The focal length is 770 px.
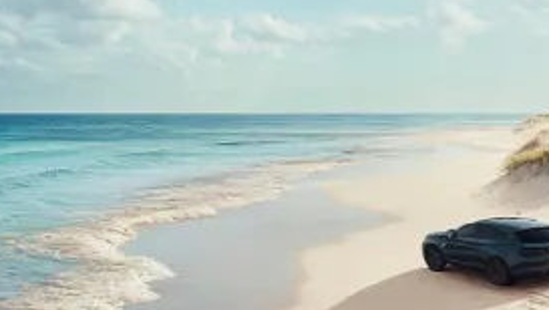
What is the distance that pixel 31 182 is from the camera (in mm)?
51253

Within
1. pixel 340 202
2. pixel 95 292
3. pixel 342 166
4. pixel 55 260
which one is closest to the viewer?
pixel 95 292

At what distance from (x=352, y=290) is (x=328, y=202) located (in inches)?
740

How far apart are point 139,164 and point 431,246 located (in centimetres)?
5018

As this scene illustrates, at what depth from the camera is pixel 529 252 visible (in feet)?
62.6

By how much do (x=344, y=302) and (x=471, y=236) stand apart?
402 cm

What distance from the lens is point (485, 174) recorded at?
46.3 meters

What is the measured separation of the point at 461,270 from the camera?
21.0 m

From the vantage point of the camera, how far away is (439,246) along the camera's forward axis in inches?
835

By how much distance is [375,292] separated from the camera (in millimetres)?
19640

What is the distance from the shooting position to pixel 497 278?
1936 centimetres

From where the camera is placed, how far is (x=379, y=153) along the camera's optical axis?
77.9 meters

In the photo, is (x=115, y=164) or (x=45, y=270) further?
(x=115, y=164)

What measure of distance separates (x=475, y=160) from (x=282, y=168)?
1504cm

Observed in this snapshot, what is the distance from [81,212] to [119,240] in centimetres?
861

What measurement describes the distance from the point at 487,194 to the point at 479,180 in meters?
7.78

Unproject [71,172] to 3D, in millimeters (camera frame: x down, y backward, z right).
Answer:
(1363, -59741, -15997)

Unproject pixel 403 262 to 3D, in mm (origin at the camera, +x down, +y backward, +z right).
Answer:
(3222, -23075, 3819)

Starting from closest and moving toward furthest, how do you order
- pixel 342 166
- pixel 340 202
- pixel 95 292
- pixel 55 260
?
pixel 95 292 < pixel 55 260 < pixel 340 202 < pixel 342 166

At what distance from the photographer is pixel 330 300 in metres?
19.1

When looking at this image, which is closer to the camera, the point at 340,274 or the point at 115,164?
the point at 340,274

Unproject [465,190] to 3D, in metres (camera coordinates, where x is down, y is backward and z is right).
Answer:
(1.82, -39.71, 9.70)
